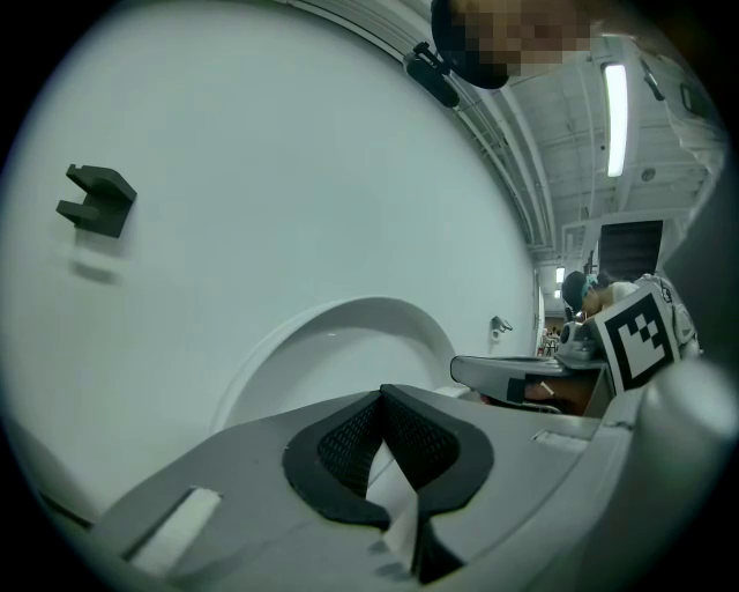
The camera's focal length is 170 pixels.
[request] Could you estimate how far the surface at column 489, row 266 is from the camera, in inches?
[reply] about 38.3 in
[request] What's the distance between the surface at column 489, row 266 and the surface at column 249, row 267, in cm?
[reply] about 119.2 cm
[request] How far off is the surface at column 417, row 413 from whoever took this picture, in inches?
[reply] about 2.7 in
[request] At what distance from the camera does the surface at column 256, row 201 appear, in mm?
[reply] about 267 mm
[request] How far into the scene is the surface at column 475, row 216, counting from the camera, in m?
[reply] about 0.884 m
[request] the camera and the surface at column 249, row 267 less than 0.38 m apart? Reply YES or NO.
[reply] YES
